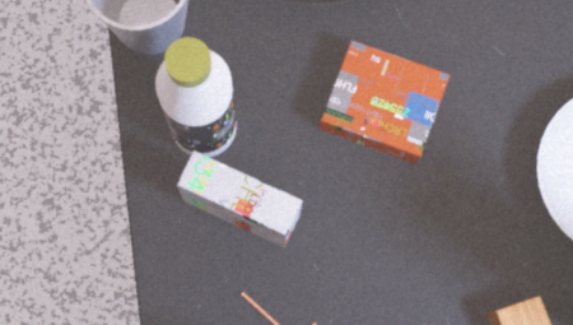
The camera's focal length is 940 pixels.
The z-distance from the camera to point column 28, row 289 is 132.5 centimetres.
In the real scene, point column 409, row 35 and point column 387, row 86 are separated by 6.3 centimetres, point to point.
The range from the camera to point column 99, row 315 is 131.9 centimetres.
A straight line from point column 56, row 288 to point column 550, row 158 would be 81.0 centimetres long.
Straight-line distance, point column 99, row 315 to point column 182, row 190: 67.8 centimetres.
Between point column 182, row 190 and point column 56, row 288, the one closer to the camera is point column 182, row 190.
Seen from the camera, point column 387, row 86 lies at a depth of 74.6 centimetres.
